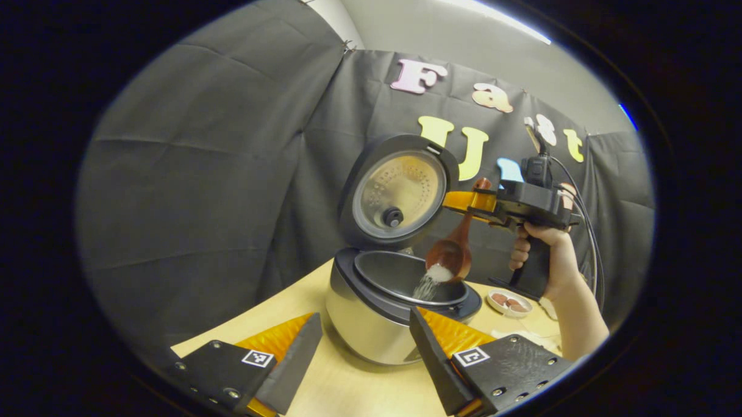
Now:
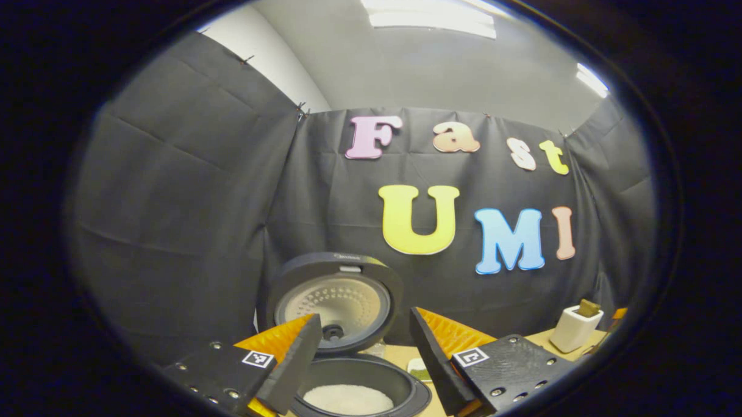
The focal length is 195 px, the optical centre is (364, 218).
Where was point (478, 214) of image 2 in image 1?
[500, 161]
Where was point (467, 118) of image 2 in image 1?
[506, 87]
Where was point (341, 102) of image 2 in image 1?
[378, 42]
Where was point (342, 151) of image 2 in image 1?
[387, 82]
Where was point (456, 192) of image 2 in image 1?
[486, 137]
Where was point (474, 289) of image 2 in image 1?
[484, 226]
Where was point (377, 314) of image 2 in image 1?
[430, 205]
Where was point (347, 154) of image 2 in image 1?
[393, 85]
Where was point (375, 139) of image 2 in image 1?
[421, 80]
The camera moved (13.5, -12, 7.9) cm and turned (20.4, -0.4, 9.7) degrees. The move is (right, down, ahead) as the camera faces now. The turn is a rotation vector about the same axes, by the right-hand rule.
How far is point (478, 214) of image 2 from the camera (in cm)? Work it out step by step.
Same point in image 1: (500, 161)
Lens distortion: too large to triangulate
Depth by eye ≈ 73.4 cm
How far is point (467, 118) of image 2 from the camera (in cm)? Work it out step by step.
Same point in image 1: (506, 87)
Lens distortion: too large to triangulate
Depth by eye ≈ 84.7 cm
